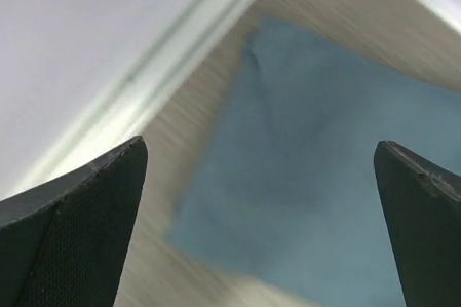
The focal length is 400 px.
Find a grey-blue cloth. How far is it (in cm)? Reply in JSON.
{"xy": [279, 208], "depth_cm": 33.7}
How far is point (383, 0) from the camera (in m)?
0.370
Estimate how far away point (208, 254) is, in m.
0.332
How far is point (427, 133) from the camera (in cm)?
34.6
